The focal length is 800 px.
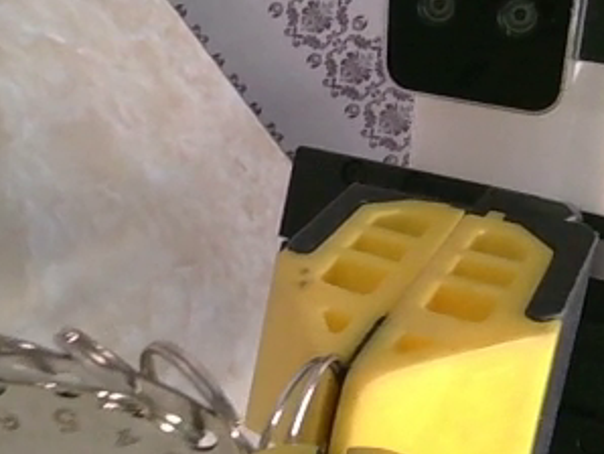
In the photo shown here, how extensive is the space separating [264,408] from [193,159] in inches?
17.34

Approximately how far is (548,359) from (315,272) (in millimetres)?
41

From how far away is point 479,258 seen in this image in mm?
144

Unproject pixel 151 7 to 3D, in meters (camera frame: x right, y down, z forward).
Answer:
(-0.122, -0.178, 0.643)

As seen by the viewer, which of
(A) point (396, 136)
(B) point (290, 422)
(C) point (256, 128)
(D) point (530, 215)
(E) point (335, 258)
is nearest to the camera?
(B) point (290, 422)

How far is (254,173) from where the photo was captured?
2.036 feet

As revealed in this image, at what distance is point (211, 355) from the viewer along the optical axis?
1.496 feet

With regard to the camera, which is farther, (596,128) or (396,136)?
(396,136)

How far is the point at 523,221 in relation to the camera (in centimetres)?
15.9

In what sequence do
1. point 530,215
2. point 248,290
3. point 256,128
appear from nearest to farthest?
point 530,215
point 248,290
point 256,128

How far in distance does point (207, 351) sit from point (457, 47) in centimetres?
31.4

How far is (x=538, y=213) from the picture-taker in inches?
6.45

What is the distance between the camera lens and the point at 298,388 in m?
0.12

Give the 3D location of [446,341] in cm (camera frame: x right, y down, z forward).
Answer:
(2.2, 1.7, 12.1)

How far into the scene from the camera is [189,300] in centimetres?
46.8

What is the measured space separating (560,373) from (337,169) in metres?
0.08

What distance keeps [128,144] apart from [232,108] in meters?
0.16

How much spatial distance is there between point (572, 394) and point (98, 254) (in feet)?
1.00

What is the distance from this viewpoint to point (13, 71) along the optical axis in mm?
459

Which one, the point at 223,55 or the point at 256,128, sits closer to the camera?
the point at 256,128

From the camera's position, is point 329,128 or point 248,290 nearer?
point 248,290

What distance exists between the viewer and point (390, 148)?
746 millimetres

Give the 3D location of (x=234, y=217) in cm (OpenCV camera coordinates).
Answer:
(-4.7, -0.7, 56.0)
